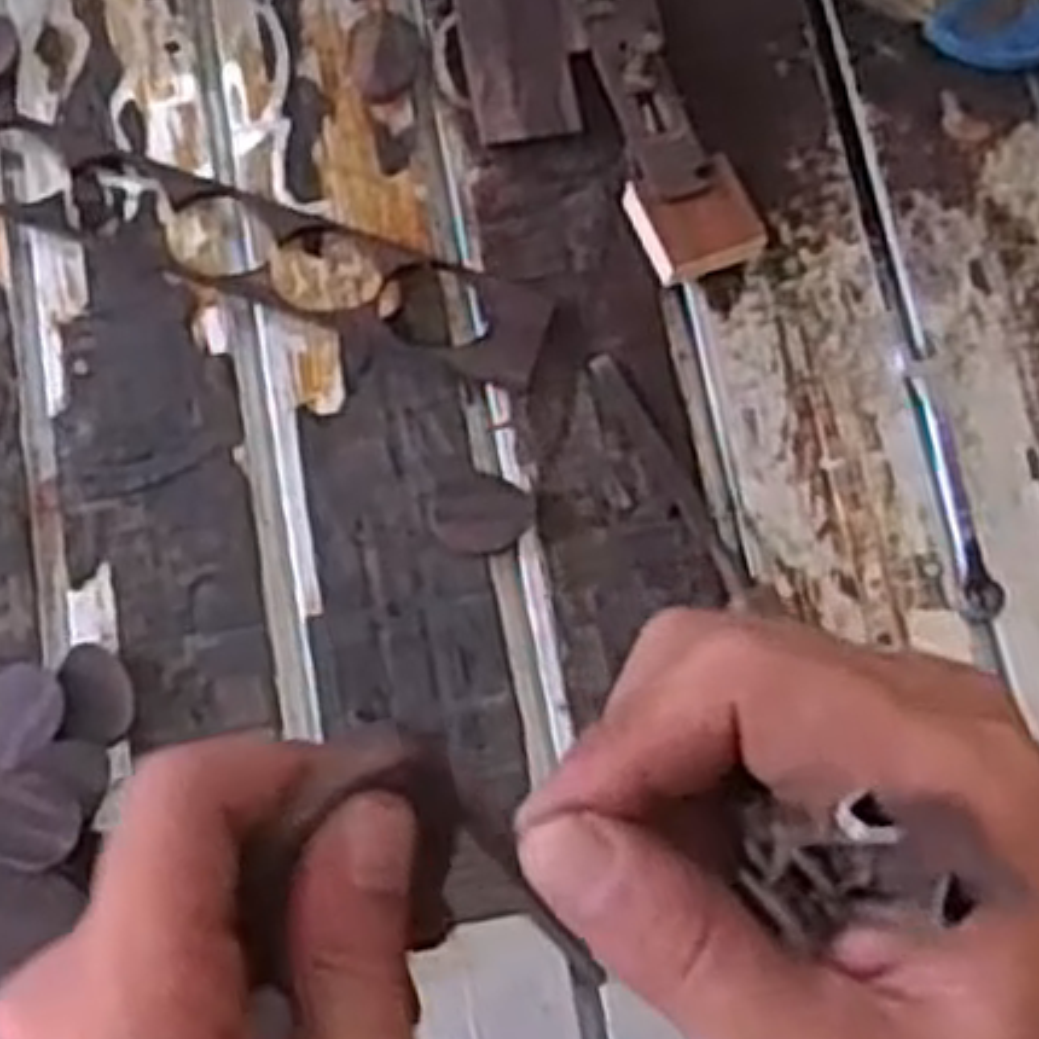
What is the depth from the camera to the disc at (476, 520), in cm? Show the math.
Opposite edges: (429, 514), (537, 514)
True size parallel to the image plane ≈ 4.7 cm
Apparent size = 537 - 429 = 108 px
Focal length ≈ 1660 px
Distance = focal length · true size / apparent size = 1660 · 4.7 / 108 = 72.2 cm
